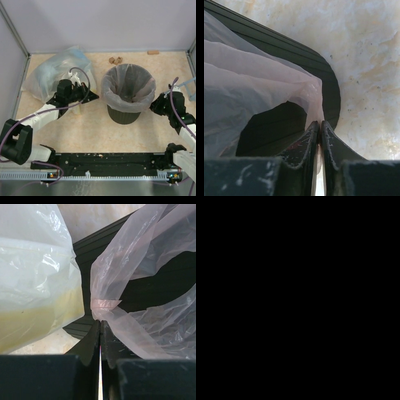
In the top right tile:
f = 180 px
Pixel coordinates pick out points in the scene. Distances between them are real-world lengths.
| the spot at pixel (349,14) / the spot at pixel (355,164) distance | 9.8 inches |
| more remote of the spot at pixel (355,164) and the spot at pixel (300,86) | The spot at pixel (300,86) |
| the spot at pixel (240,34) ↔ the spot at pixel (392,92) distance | 7.0 inches |
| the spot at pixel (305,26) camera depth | 11.2 inches |
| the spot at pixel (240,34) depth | 6.3 inches |
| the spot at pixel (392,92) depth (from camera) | 8.2 inches |
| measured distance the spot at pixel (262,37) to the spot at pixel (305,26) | 5.1 inches |
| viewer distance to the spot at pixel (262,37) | 7.0 inches |
